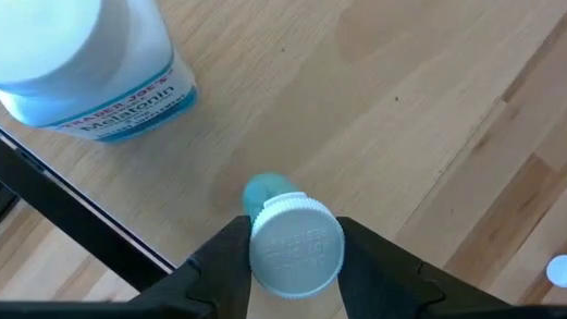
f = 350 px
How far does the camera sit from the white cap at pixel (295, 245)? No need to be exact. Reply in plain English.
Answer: From the viewpoint of this photo, the white cap at pixel (295, 245) is 9 cm away.
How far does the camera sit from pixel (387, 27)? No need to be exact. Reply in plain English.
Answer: From the viewpoint of this photo, pixel (387, 27) is 16 cm away.
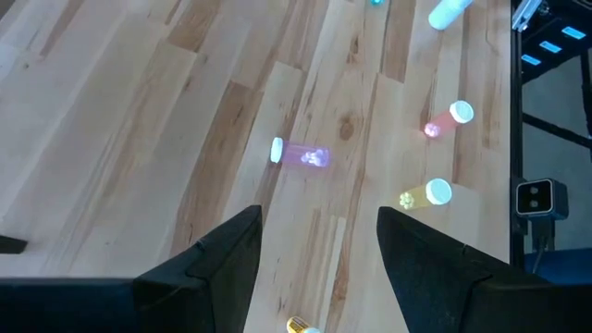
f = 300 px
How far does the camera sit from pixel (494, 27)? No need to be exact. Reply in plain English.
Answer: From the viewpoint of this photo, pixel (494, 27) is 51 cm away.
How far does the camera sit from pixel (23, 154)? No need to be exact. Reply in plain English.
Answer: From the viewpoint of this photo, pixel (23, 154) is 28 cm away.
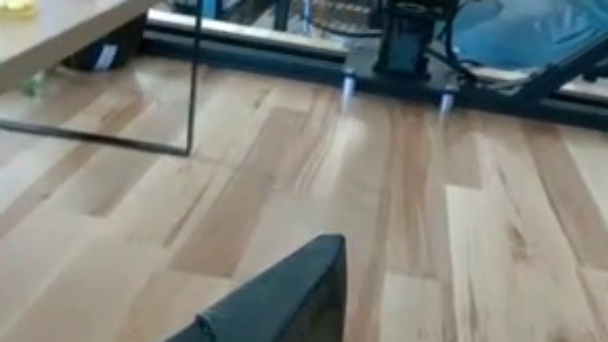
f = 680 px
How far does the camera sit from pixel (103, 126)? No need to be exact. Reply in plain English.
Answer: From the viewpoint of this photo, pixel (103, 126) is 59 cm away.
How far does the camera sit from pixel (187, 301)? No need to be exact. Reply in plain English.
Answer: From the viewpoint of this photo, pixel (187, 301) is 39 cm away.
